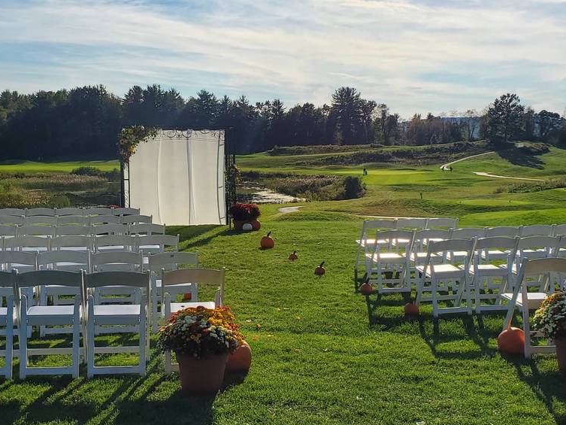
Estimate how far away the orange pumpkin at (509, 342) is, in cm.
595.3
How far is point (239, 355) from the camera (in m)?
5.49
